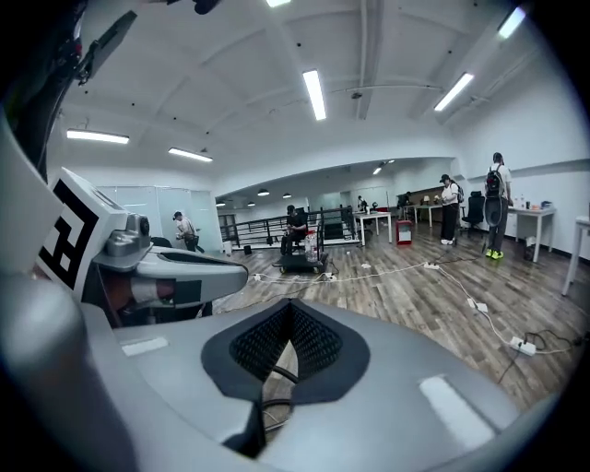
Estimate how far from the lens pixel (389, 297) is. Close to 1.23 m.
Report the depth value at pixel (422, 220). Looks like 4.80 m.
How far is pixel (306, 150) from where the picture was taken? Approximately 3.56 m.
